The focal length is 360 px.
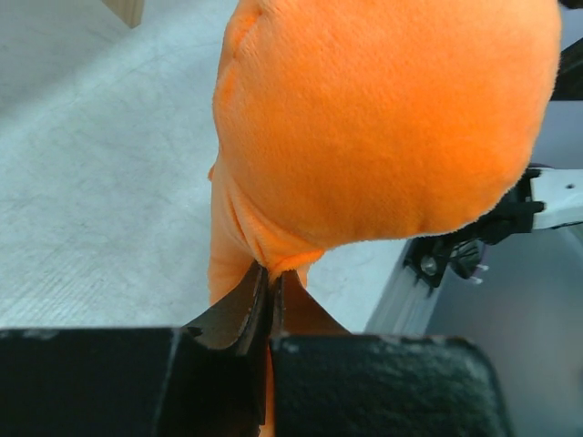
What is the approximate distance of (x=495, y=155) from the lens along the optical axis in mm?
88

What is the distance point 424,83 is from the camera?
8.4 centimetres

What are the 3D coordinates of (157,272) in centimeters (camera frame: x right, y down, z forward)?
(-12.8, 4.9, 34.7)

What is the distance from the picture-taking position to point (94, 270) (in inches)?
12.64

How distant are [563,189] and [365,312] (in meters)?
0.27

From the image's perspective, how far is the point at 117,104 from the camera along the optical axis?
14.56 inches

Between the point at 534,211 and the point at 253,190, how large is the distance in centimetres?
42.1

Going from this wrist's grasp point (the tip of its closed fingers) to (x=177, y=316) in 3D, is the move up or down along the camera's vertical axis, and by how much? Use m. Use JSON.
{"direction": "down", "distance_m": 0.074}

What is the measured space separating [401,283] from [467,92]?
1.457 ft

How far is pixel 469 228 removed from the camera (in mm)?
491

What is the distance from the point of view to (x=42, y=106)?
33.5 cm

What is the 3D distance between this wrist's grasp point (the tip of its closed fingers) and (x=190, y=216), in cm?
25.0

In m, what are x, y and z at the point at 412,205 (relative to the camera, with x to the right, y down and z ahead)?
(0.033, -0.005, 0.097)

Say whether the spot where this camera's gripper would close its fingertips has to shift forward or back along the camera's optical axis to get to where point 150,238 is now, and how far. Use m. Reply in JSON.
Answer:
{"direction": "forward", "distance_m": 0.203}

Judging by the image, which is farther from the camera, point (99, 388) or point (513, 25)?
point (513, 25)

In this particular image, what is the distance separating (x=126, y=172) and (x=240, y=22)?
304 mm

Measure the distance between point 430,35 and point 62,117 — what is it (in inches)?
14.40

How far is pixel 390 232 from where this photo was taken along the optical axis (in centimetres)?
10.6

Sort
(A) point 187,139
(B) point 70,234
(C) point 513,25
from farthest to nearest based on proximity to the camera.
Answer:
(A) point 187,139
(B) point 70,234
(C) point 513,25

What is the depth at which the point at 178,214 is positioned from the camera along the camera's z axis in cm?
37.1

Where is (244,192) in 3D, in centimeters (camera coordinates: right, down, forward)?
(-1.4, -0.9, 11.1)

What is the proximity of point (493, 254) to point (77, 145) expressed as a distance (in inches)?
24.79

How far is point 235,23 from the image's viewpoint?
0.09 meters

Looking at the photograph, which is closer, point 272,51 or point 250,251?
point 272,51

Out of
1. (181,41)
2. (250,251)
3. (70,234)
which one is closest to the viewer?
(250,251)

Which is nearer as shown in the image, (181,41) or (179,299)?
(179,299)

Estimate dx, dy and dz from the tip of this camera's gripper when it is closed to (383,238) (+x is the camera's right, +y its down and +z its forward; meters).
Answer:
(0.034, -0.012, -0.038)
